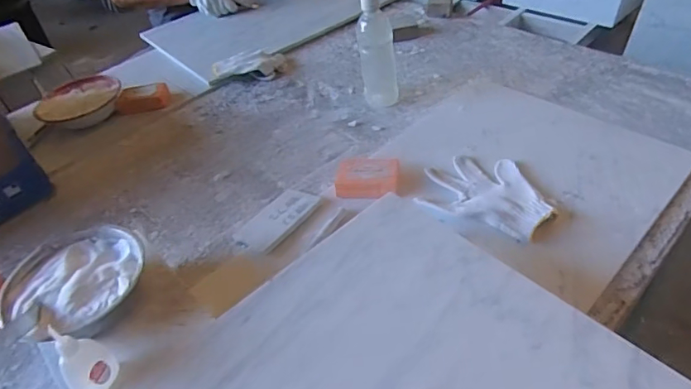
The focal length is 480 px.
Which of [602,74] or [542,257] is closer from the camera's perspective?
[542,257]

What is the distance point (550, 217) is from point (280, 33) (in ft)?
2.62

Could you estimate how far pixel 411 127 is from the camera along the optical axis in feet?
2.81

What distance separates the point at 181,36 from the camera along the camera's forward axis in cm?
119.4

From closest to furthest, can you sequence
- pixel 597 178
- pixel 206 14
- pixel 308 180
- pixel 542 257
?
pixel 542 257 < pixel 597 178 < pixel 308 180 < pixel 206 14

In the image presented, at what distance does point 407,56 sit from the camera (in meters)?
1.05

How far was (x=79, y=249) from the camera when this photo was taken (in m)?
0.57

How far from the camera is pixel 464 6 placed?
104.21 inches

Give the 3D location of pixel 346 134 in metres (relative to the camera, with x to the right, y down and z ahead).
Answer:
(0.003, -0.108, 0.871)

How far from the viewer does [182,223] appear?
2.492ft

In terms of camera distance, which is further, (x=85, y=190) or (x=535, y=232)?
(x=85, y=190)

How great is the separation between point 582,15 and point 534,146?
195.7 cm

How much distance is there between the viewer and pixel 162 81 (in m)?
1.04

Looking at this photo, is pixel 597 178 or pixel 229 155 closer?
pixel 597 178

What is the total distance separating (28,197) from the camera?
0.81 m

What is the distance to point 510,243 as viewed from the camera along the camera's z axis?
0.62 metres

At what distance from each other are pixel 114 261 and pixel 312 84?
585 mm

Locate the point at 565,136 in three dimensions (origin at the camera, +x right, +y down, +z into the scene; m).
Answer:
(0.362, -0.096, 0.780)

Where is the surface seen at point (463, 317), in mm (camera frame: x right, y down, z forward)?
(114, 118, 458)

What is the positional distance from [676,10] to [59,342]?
2296 millimetres

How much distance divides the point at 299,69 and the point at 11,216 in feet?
1.95

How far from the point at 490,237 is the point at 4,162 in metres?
0.74

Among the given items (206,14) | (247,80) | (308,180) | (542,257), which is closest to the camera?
(542,257)
